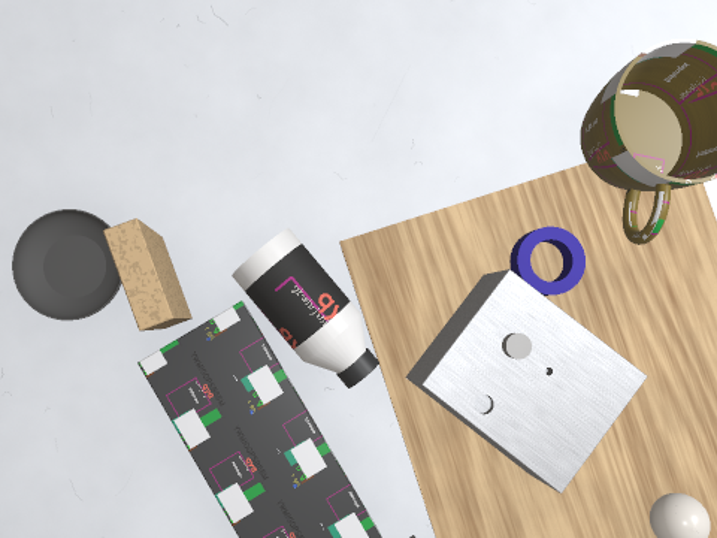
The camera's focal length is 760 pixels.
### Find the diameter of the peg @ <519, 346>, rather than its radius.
2 centimetres

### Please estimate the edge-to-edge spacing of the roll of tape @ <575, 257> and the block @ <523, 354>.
1 centimetre

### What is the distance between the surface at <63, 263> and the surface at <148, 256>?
14 centimetres

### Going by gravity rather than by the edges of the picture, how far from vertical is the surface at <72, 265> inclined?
90°

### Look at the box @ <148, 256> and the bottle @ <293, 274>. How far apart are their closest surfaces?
4 centimetres

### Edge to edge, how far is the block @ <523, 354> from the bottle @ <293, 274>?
3 centimetres

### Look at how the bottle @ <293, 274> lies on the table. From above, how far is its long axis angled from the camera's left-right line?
50°

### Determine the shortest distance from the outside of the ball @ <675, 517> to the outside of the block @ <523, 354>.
8 centimetres

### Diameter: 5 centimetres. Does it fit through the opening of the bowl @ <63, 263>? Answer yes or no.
yes

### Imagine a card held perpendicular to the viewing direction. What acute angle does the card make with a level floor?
7°

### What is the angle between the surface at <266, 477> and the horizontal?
0°

